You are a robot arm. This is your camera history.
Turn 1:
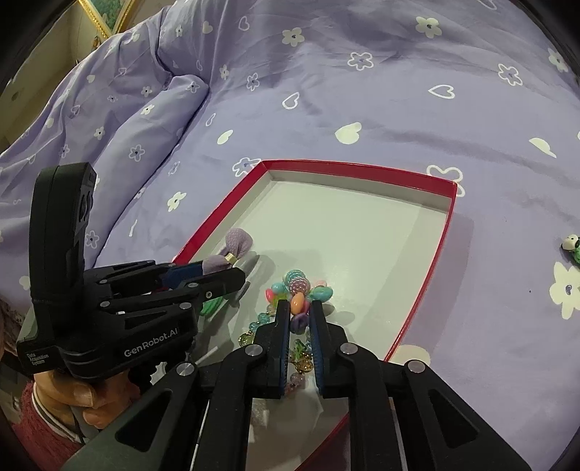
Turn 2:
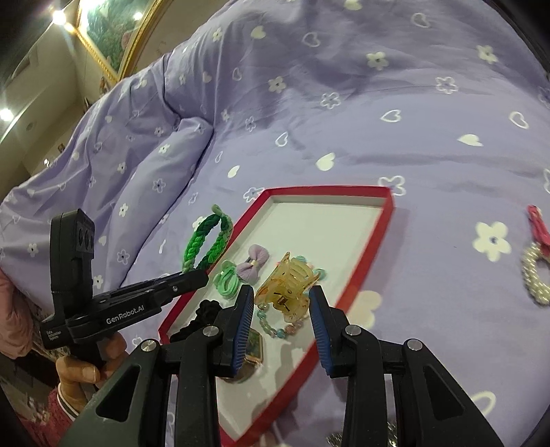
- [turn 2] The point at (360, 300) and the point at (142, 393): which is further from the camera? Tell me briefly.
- My answer is the point at (360, 300).
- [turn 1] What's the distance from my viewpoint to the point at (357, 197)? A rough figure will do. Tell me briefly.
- Close to 19 centimetres.
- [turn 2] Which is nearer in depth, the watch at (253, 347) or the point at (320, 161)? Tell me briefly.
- I'd say the watch at (253, 347).
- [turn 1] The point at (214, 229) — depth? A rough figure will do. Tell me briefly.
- Approximately 23 centimetres.
